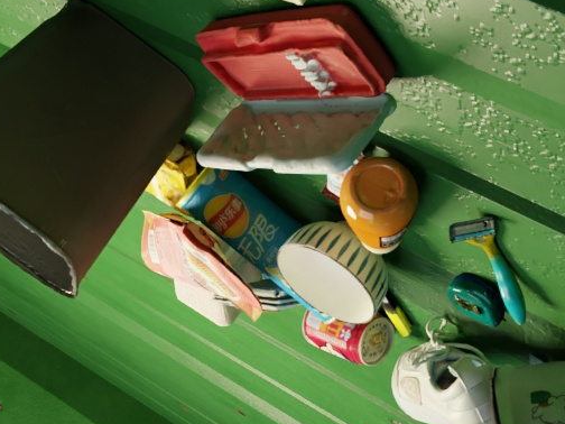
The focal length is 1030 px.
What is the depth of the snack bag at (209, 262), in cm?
112.5
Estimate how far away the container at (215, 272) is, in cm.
130.1
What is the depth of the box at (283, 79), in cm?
79.5
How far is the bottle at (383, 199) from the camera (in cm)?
91.3
